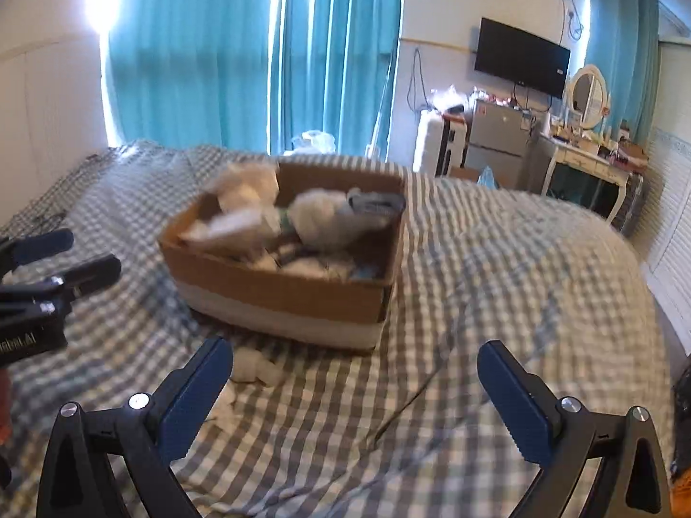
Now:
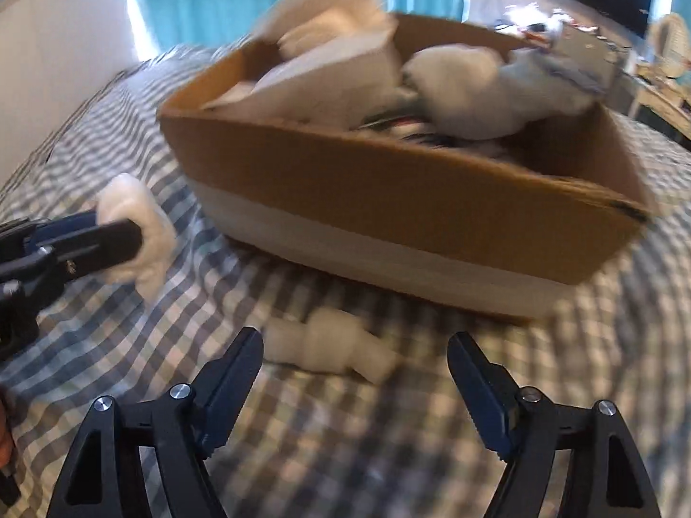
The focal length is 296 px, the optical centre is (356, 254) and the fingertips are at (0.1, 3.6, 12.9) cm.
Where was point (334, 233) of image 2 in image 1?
[246, 305]
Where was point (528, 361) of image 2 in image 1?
[364, 373]
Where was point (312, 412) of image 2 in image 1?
[238, 399]
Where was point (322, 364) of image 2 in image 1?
[242, 377]
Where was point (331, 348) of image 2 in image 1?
[246, 369]
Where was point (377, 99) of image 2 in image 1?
[265, 239]
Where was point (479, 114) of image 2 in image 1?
[324, 237]
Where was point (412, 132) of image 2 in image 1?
[290, 250]
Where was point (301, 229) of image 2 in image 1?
[232, 304]
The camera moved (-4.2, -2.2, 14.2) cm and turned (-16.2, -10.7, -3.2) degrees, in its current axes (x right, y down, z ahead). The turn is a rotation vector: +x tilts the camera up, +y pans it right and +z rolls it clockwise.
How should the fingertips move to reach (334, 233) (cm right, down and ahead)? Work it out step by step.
Match in image 1: (246, 305)
Lens distortion: too large to triangulate
Depth by eye ≈ 12.3 cm
Right of the camera = (x - centre x) * depth / focal length = (334 - 356) * 12.3 / 296 = -0.9 cm
Down from the camera = (y - centre y) * depth / focal length = (233 - 254) * 12.3 / 296 = -0.9 cm
From the fingertips = (right, down, depth) - fingertips = (-0.9, -0.9, 12.3) - (0.1, 3.6, 12.9) = (-1.0, -4.5, -0.6) cm
Between the fingers? no
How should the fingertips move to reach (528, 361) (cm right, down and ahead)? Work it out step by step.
Match in image 1: (364, 373)
Lens distortion: too large to triangulate
Depth by eye ≈ 13.5 cm
Right of the camera ≈ 9.5 cm
Down from the camera ≈ 5.9 cm
From the fingertips = (right, down, depth) - fingertips = (9.5, 5.9, 13.5) - (0.1, 3.6, 12.9) = (9.4, 2.3, 0.6) cm
Between the fingers? no
